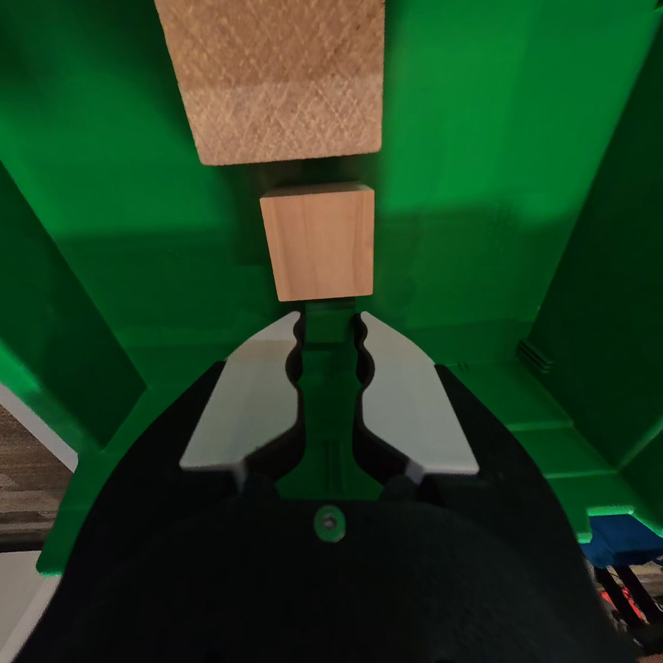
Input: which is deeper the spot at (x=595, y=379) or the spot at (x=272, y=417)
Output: spot at (x=595, y=379)
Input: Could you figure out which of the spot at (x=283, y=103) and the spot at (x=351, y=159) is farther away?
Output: spot at (x=351, y=159)
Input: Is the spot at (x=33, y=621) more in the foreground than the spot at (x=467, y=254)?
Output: No.
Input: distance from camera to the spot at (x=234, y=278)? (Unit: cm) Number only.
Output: 15.2
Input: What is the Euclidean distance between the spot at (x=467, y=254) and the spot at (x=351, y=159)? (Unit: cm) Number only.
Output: 7.8
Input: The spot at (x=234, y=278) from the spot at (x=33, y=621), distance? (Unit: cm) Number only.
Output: 303.3
